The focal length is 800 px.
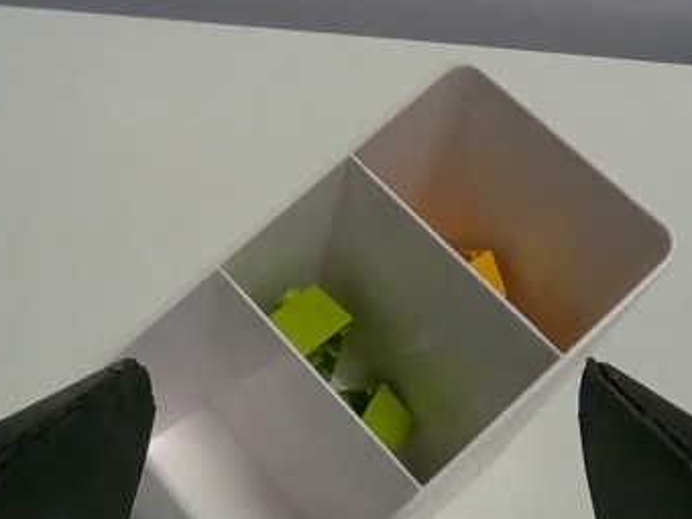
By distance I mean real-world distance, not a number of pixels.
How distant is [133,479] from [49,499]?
1.34 inches

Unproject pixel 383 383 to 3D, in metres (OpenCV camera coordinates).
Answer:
(0.015, 0.048, 0.305)

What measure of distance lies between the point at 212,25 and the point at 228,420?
252 millimetres

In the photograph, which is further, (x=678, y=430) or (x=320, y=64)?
(x=320, y=64)

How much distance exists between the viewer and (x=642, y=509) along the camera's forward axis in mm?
109

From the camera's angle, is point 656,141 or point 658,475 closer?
point 658,475

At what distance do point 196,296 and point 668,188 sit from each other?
0.315 metres

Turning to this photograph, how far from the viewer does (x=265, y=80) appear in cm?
44.3

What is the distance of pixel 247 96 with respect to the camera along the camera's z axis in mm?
433

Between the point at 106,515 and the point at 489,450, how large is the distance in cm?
15.7

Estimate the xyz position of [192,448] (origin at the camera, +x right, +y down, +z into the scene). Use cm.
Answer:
(-5.8, 7.2, 30.3)

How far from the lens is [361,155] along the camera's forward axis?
0.262 meters

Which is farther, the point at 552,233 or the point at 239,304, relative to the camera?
the point at 552,233

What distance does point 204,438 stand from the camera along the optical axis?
307 millimetres

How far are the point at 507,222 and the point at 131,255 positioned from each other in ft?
0.554

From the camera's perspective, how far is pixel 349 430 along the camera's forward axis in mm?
230

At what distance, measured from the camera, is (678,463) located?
96 mm

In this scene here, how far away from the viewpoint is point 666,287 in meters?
0.405

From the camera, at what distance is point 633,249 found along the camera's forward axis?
0.243 metres

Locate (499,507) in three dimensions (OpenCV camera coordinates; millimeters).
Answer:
(62, 100, 314)

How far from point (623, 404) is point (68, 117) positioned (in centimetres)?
34.4

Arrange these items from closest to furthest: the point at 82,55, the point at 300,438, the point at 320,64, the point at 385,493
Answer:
the point at 385,493 < the point at 300,438 < the point at 82,55 < the point at 320,64

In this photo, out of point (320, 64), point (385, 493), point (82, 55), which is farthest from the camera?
point (320, 64)
